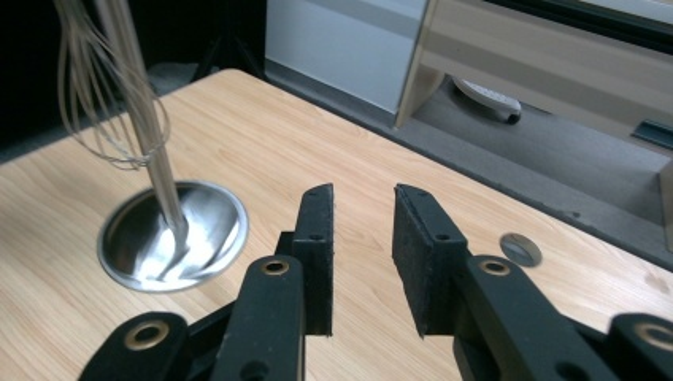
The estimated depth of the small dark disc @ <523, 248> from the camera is 0.406 meters.
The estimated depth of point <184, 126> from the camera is 0.495 meters.
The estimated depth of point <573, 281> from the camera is 0.380 meters.
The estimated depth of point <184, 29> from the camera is 1.561 meters.
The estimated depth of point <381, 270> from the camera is 0.361 meters.
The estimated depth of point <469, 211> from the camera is 0.439 meters.
